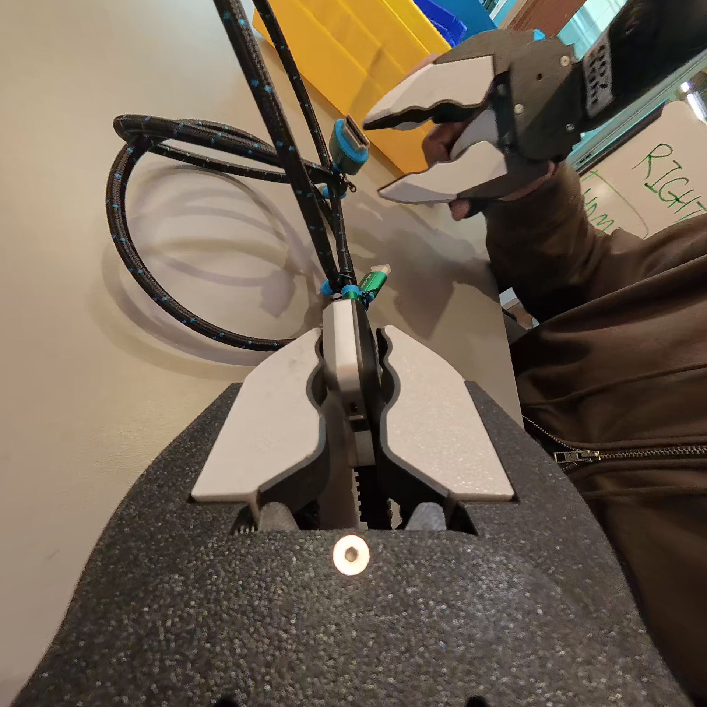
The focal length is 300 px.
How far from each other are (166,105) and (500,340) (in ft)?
1.24

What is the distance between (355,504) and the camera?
16.5 centimetres

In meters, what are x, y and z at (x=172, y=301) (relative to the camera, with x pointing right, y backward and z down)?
(-0.083, -0.136, -0.024)

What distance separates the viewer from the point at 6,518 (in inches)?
3.81

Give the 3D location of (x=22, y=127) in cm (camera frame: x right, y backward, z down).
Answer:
(-17.0, -15.2, -11.6)

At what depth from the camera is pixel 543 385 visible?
311 millimetres

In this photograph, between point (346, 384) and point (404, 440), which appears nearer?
point (404, 440)

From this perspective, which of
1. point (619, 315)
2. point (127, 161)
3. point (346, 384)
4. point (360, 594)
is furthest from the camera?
point (619, 315)

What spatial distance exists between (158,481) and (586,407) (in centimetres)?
32.2

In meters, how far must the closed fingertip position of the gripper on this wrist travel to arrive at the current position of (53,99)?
0.22

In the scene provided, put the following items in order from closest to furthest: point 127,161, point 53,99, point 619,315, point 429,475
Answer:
point 429,475
point 127,161
point 53,99
point 619,315

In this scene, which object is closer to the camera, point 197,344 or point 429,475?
point 429,475

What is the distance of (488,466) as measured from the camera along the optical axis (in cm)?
6.8

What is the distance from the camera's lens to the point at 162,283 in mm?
158

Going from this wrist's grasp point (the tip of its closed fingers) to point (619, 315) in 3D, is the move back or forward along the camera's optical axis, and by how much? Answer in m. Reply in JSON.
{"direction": "forward", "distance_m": 0.151}

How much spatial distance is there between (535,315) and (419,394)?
0.43m

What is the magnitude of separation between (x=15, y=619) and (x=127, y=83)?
294 millimetres

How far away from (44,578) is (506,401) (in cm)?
32.6

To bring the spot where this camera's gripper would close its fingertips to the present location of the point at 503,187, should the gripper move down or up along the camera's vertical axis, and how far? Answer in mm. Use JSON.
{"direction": "up", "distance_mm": 112}

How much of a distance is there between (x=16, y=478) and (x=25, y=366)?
4.1cm

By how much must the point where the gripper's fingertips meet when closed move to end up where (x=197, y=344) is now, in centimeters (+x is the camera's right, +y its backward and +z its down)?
(-8.1, -1.1, 0.5)

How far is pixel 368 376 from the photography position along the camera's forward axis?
0.340 ft

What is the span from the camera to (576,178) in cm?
29.5

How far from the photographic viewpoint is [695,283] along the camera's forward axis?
257mm

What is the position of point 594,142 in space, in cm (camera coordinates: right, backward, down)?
(239.5, -295.2, -210.2)

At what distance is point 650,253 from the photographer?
323 mm

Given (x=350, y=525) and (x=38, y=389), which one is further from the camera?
(x=350, y=525)
